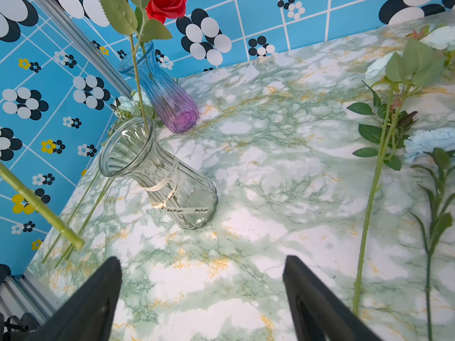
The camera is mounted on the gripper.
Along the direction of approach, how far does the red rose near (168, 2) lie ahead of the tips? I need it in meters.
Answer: Estimated 0.317 meters.
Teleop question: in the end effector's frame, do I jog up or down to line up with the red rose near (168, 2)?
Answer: It's up.
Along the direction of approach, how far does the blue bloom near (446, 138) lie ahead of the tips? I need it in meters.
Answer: Estimated 0.180 meters.
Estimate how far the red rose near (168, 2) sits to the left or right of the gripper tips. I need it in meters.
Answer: About 0.045 meters left.
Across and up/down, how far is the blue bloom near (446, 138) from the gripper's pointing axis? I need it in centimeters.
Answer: It's 30.6 centimeters right and 2.3 centimeters down.
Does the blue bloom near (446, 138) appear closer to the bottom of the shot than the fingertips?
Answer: No.
